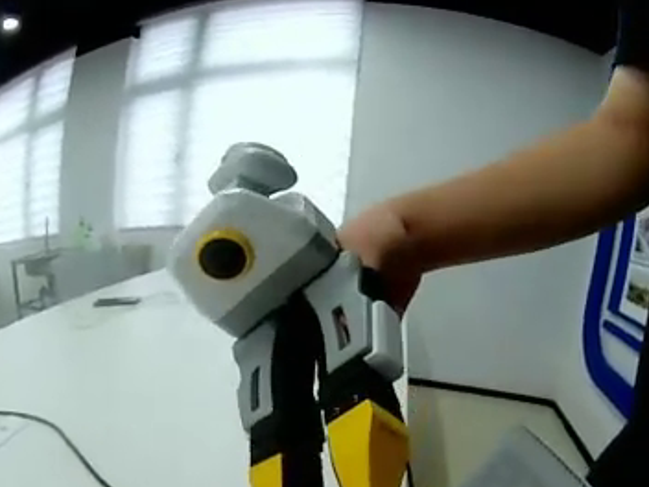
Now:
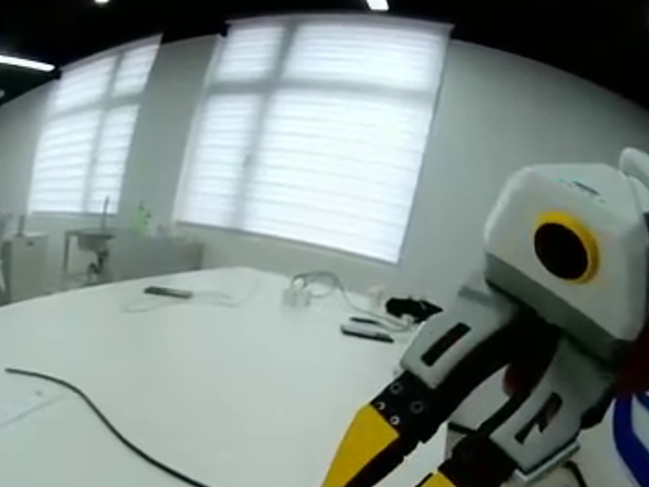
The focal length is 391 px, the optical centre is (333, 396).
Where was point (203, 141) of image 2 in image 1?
[132, 144]
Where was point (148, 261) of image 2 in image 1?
[96, 273]
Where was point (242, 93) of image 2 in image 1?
[164, 90]
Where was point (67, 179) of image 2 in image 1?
[5, 209]
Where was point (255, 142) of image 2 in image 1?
[183, 137]
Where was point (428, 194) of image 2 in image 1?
[363, 158]
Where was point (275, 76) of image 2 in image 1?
[195, 68]
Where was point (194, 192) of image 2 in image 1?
[131, 197]
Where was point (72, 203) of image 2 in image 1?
[14, 232]
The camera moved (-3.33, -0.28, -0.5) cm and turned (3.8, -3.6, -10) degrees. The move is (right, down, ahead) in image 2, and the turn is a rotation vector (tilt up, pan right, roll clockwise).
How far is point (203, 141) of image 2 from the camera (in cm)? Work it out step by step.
Same point in image 1: (132, 144)
Lens distortion: too large to triangulate
Depth ≈ 248.0 cm
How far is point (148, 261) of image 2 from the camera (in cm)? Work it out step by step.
Same point in image 1: (96, 273)
Lens distortion: too large to triangulate
Depth ≈ 159.7 cm
